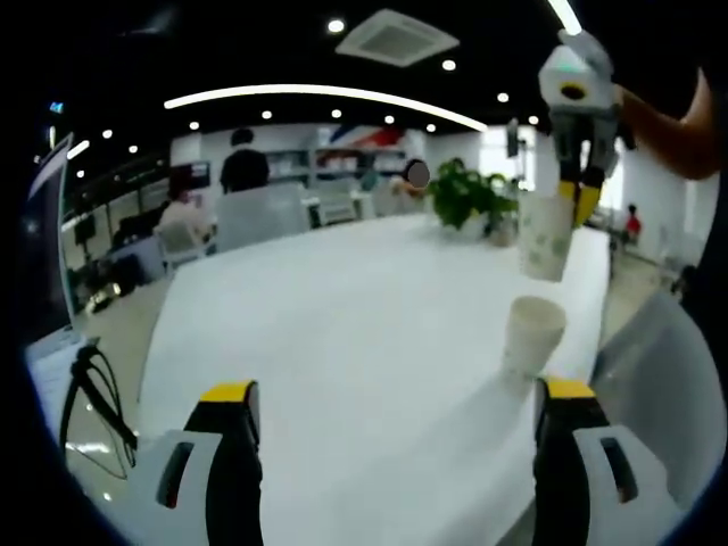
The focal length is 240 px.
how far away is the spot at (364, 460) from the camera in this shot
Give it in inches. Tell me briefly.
It's about 7.5 inches away.
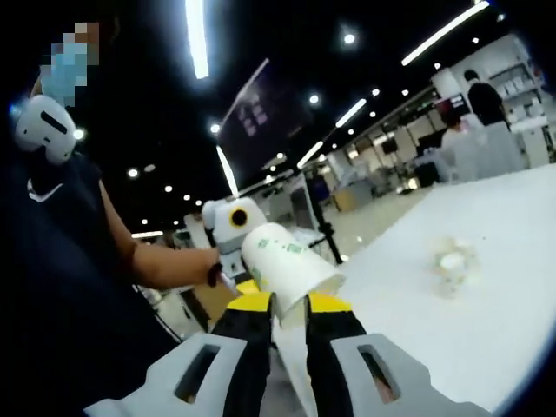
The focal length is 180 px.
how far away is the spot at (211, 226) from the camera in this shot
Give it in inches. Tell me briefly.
It's about 9.8 inches away.
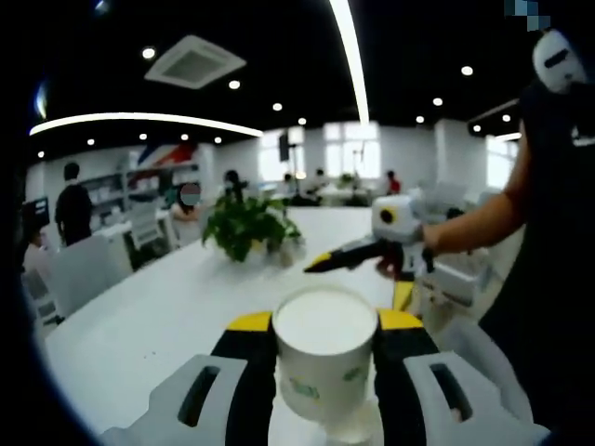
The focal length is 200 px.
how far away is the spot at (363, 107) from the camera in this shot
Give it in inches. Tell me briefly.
It's about 138.7 inches away.
